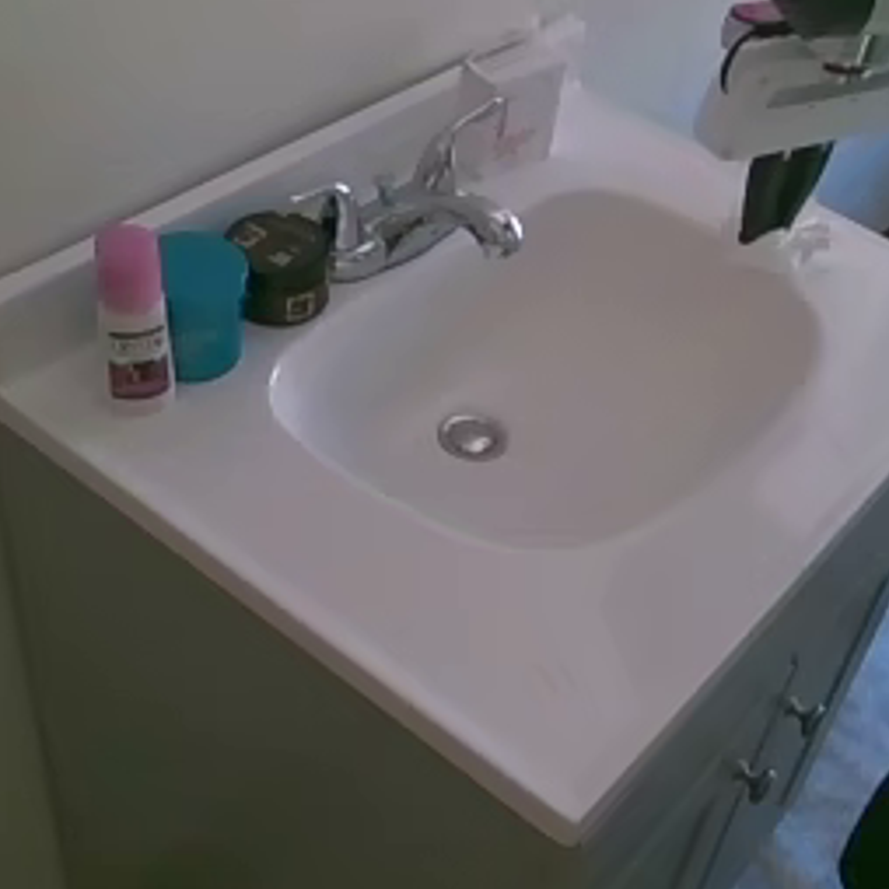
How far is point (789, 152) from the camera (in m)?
1.01
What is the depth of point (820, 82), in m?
0.97
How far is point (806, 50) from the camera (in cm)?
94.2
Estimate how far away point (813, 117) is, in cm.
98.5
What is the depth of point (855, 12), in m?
0.79
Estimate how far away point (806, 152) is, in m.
1.03
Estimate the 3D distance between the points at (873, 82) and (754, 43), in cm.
13.3
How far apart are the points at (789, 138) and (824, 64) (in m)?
0.06
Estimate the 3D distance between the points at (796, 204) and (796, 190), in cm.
1.1
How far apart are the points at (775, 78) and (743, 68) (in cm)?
2.4
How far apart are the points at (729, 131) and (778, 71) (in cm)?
5.0
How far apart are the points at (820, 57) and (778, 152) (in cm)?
7.8
